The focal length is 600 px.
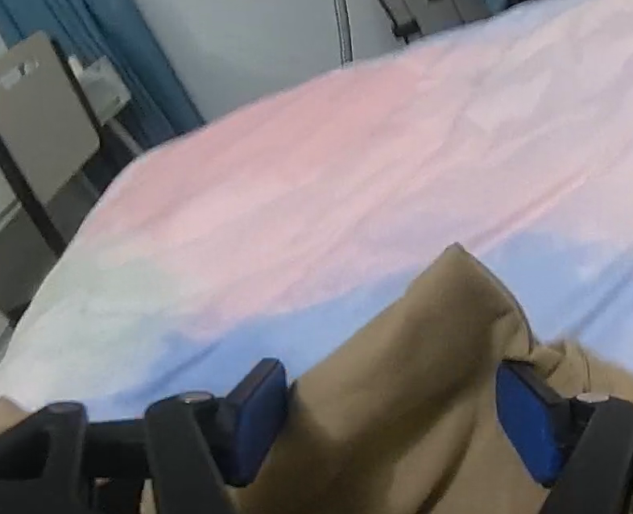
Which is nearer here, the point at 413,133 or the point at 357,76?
the point at 413,133

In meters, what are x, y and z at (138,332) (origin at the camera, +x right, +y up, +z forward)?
(-0.129, -0.054, 0.417)

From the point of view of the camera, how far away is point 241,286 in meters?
0.389

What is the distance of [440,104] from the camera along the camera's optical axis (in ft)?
1.417

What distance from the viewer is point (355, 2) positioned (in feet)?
5.198

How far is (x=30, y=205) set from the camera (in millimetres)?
1274

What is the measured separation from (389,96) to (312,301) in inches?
9.01

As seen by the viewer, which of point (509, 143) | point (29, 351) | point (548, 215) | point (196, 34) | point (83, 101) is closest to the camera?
point (548, 215)

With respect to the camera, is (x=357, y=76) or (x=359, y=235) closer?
(x=359, y=235)

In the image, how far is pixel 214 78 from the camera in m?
1.886

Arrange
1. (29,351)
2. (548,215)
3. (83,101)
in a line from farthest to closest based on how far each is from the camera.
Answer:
(83,101)
(29,351)
(548,215)

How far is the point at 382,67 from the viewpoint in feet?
1.755

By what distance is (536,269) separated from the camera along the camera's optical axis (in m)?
0.257

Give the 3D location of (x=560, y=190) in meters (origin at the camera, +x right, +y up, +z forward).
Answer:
(0.125, 0.034, 0.289)

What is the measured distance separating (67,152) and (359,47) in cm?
86.6

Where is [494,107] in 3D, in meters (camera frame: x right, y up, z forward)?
(0.120, 0.103, 0.388)

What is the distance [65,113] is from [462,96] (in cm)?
126.7

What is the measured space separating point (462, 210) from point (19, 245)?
140.6cm

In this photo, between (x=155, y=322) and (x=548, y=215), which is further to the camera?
(x=155, y=322)

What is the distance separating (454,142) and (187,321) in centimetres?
21.5

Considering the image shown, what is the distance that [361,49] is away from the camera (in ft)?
5.434

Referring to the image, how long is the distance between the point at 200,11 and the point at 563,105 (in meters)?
1.654

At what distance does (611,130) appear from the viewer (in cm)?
30.2
